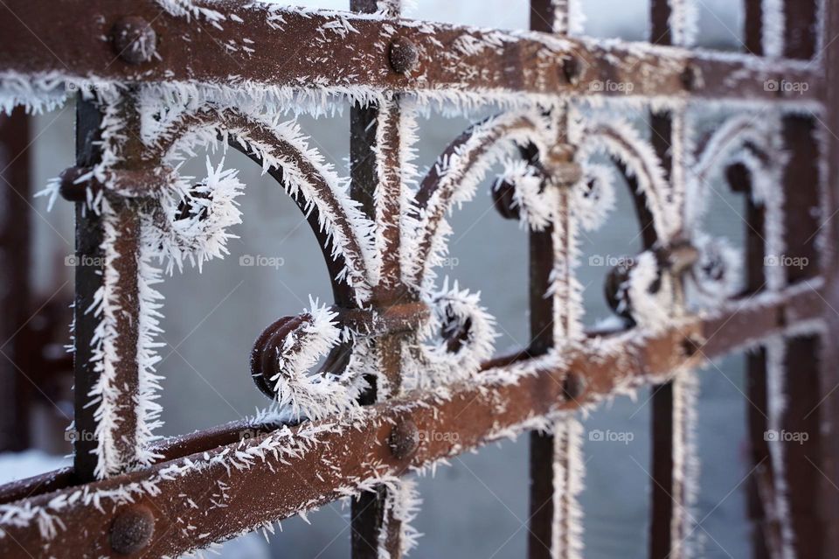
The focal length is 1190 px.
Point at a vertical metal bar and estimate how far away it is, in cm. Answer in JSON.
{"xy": [89, 318], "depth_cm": 57.5}
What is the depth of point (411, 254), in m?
0.721
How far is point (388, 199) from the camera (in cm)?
70.6
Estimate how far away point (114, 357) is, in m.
0.578
